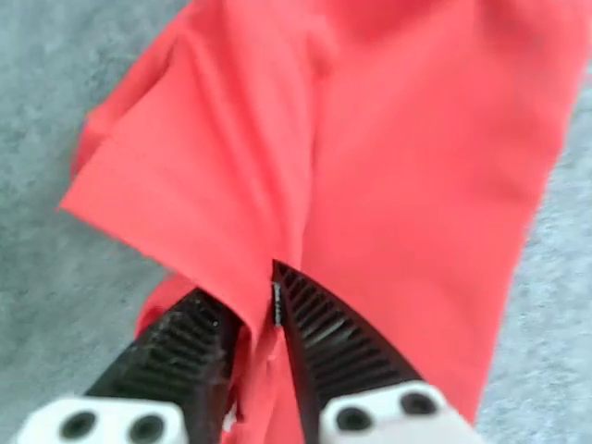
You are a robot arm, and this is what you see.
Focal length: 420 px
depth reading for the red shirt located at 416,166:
16.3cm
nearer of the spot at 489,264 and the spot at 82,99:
the spot at 82,99
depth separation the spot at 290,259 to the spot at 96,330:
2.8cm
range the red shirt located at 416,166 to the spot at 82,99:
12.5cm
